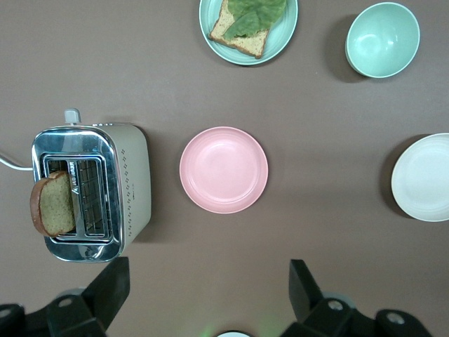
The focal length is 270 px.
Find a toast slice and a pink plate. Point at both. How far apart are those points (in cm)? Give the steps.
Toast slice: at (50, 199), depth: about 44.5 cm
Pink plate: at (223, 166), depth: about 63.0 cm
Gap across the image: about 28.8 cm
Depth gap = 63.0 - 44.5 = 18.5 cm
Straight-line distance = sqrt(gap across the image^2 + depth gap^2) = sqrt(28.8^2 + 18.5^2) = 34.2 cm
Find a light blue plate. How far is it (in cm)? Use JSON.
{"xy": [281, 31], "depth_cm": 56.2}
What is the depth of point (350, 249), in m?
0.654
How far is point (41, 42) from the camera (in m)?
0.599
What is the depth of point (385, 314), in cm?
9.8
